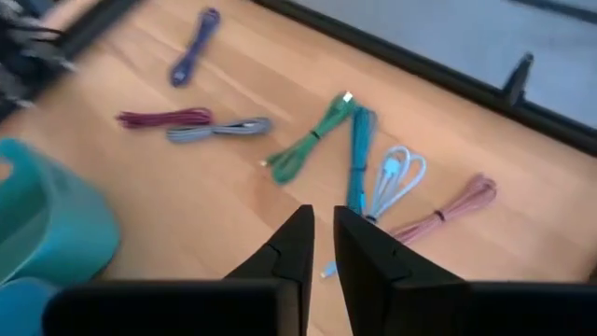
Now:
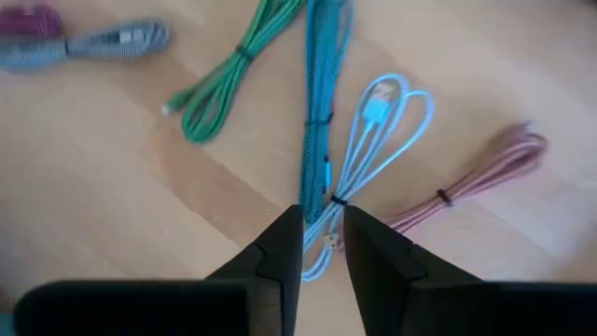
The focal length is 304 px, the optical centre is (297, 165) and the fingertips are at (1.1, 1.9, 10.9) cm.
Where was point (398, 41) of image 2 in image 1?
[403, 131]
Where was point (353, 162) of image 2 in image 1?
[378, 194]
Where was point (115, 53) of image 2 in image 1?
[239, 133]
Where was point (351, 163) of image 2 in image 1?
[378, 195]
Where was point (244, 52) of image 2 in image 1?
[315, 133]
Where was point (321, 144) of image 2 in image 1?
[359, 182]
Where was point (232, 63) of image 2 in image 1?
[307, 139]
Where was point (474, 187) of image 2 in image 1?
[457, 208]
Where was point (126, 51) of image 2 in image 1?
[245, 132]
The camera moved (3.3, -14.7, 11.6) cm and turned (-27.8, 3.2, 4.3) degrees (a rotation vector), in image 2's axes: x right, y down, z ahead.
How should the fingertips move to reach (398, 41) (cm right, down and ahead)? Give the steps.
Match in image 1: (403, 131)
Lens distortion: small
With the camera's turn undone = (403, 131) rotated by (27.8, -3.2, -4.3) degrees = (394, -48)
Disparity in y = -48 - 41 = -89 px
Pixels from centre = -48 - 165 = -213 px
Depth = (focal length * move down - pixels from centre * move ahead) / disparity = (304 * (-14.7) - (-213) * 11.6) / (-89) = (-4468.8 - (-2470.8)) / (-89) = -1998 / (-89) = 22.4 cm
Right of the camera = (x - centre x) * depth / focal length = (398 - 297) * 22.4 / 304 = 7.4 cm
Down from the camera = (y - centre y) * depth / focal length = (41 - 165) * 22.4 / 304 = -9.1 cm
From the fingertips = (right, down, depth) - fingertips = (7.4, -9.1, 22.4) - (1.1, 1.9, 10.9) = (6.3, -11.0, 11.5) cm
Is that point where the fingertips would close? no
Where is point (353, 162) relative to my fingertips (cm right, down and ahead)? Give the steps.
Match in image 1: (378, 194)
Lens distortion: small
With the camera's turn undone = (378, 194) rotated by (27.8, -3.2, -4.3) degrees = (362, 35)
Disparity in y = 35 - 162 = -127 px
Pixels from centre = 35 - 165 = -130 px
Depth = (focal length * move down - pixels from centre * move ahead) / disparity = (304 * (-14.7) - (-130) * 11.6) / (-127) = (-4468.8 - (-1508)) / (-127) = -2960.8 / (-127) = 23.3 cm
Right of the camera = (x - centre x) * depth / focal length = (353 - 297) * 23.3 / 304 = 4.3 cm
Down from the camera = (y - centre y) * depth / focal length = (162 - 165) * 23.3 / 304 = -0.2 cm
From the fingertips = (right, down, depth) - fingertips = (4.3, -0.2, 23.3) - (1.1, 1.9, 10.9) = (3.2, -2.1, 12.4) cm
Is that point where the fingertips would close? no
